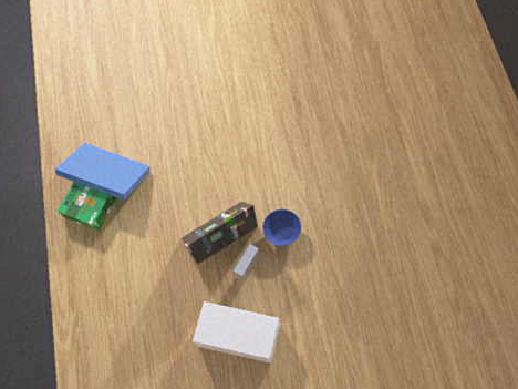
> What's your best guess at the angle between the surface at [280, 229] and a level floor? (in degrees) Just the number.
0
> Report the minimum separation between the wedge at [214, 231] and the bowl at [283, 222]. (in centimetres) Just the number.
1.3
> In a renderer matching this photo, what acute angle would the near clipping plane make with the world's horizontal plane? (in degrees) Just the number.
23
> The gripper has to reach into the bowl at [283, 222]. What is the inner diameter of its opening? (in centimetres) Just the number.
7.7
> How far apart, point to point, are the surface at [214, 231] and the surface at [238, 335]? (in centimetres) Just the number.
20.0
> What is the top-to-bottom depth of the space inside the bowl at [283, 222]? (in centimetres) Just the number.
2.4
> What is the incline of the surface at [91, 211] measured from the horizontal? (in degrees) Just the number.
1
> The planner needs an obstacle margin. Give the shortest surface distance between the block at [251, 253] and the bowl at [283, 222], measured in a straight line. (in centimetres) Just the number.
2.9
